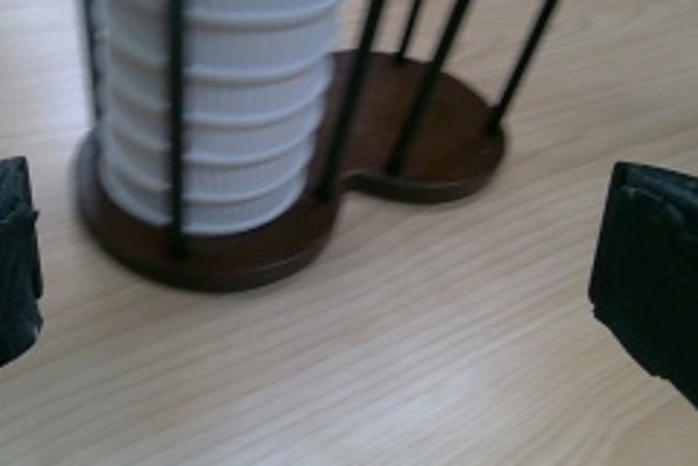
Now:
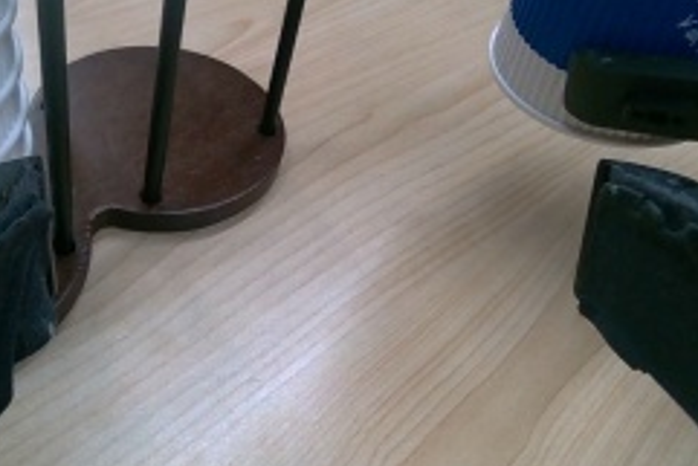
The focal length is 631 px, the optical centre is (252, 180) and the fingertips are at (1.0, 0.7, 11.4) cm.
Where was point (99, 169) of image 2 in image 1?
[354, 139]
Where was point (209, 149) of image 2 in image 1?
[439, 139]
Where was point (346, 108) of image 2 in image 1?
[558, 126]
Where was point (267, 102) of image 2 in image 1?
[497, 107]
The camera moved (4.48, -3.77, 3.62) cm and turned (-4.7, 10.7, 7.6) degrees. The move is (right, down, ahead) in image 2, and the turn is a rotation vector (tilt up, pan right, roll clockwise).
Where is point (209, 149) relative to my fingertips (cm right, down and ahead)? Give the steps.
Match in image 1: (439, 139)
Lens distortion: small
With the camera's turn undone = (439, 139) rotated by (4.7, -10.7, -7.6) degrees = (307, 73)
Disparity in x = 307 - 209 = 98 px
Pixels from centre = 307 - 252 = 55 px
Depth = (focal length * move right - pixels from centre * move ahead) / disparity = (631 * 4.48 - 55 * 3.62) / 98 = (2826.88 - 199.1) / 98 = 2627.78 / 98 = 26.8 cm
Right of the camera = (x - centre x) * depth / focal length = (209 - 252) * 26.8 / 631 = -1.8 cm
Down from the camera = (y - centre y) * depth / focal length = (149 - 180) * 26.8 / 631 = -1.3 cm
Offset = (right, down, depth) - fingertips = (-1.8, -1.3, 26.8) - (1.0, 0.7, 11.4) = (-2.8, -2.0, 15.4) cm
Is that point where the fingertips would close? no
